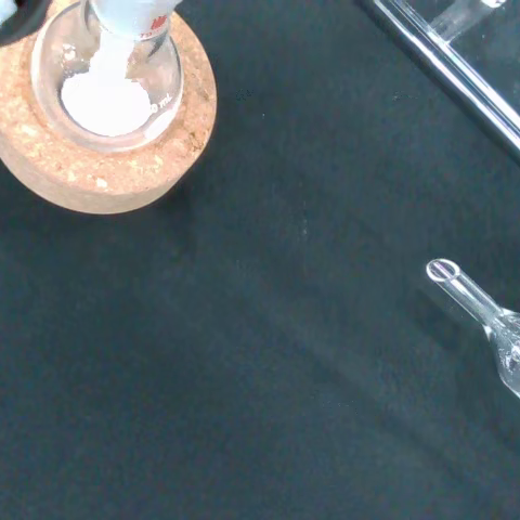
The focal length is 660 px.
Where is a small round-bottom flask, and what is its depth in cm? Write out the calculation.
Location: (107, 73)
Endpoints: (31, 76), (182, 76)
Apparent size = 182 − 31 = 151 px
Actual size ≈ 4.8 cm
Depth = focal length × actual size ÷ apparent size = 660 × 4.8 ÷ 151 = 21.0 cm
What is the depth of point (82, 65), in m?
0.208
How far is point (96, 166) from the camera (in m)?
0.220
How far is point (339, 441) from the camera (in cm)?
26.6
